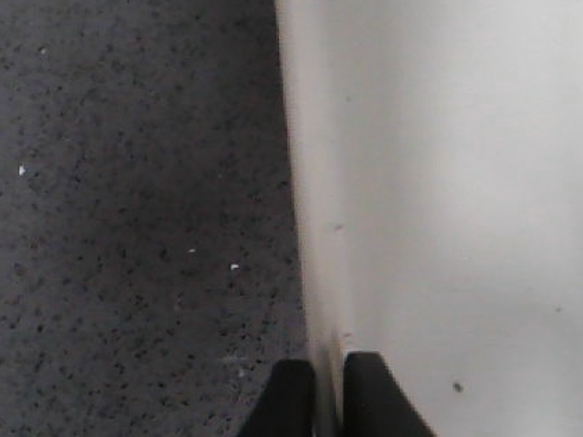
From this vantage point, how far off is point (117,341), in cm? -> 23 centimetres
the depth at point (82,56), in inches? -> 10 inches
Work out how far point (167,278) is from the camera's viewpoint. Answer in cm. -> 24 centimetres
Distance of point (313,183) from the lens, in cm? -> 16 centimetres
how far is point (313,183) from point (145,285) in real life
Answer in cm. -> 10 centimetres
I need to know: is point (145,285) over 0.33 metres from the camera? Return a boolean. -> false
